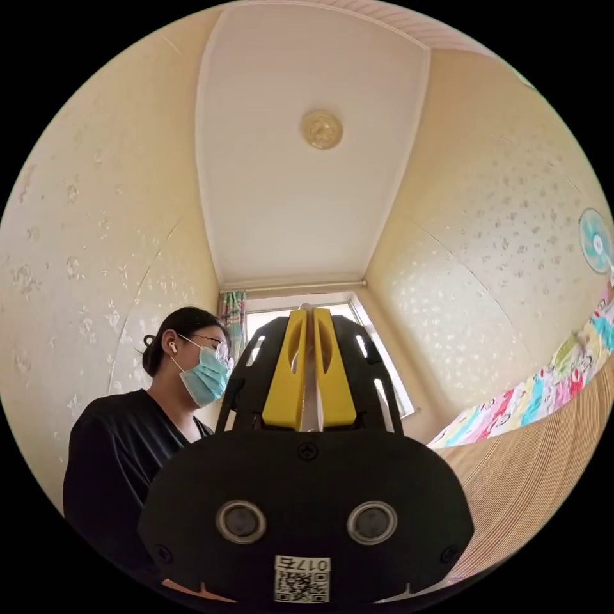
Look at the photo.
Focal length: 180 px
Of point (437, 408) and point (244, 290), the camera is closer to point (437, 408).
Of point (268, 171) and point (408, 266), the one farther from the camera is point (408, 266).
The camera sees point (263, 181) at a depth of 5.3ft.
In camera coordinates, point (389, 167) has a depth of 5.5ft.
